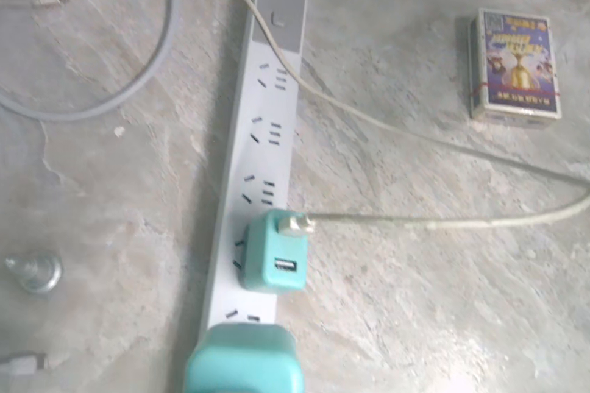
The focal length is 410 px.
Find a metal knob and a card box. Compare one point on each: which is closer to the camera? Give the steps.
Metal knob: pixel (36, 269), depth ~ 27.2 cm
Card box: pixel (515, 67), depth ~ 32.9 cm
Depths: 27.2 < 32.9
Answer: metal knob
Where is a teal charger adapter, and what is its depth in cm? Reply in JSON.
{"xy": [244, 369], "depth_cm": 7.9}
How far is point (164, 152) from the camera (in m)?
0.323
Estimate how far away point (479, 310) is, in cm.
29.3
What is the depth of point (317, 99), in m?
0.339
